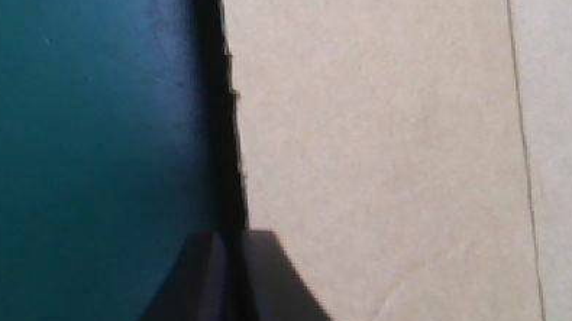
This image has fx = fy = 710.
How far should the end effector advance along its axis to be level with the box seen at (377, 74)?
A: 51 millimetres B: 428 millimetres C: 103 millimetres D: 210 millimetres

C: 103 millimetres

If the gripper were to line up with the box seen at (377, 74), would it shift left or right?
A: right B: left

A: right

